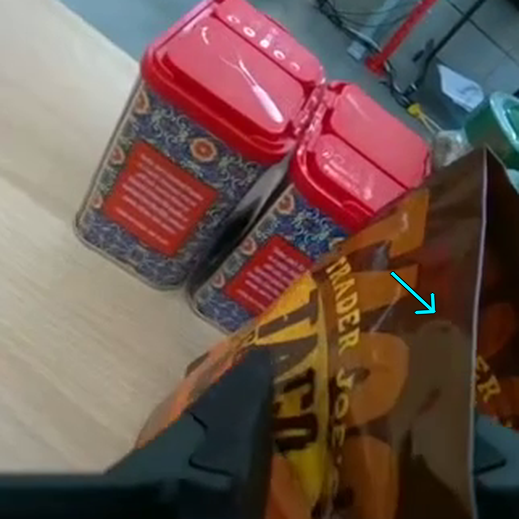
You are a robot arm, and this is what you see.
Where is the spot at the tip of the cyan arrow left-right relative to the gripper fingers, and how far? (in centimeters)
right 1.3
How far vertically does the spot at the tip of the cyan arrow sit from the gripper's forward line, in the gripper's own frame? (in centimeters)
up 2.4
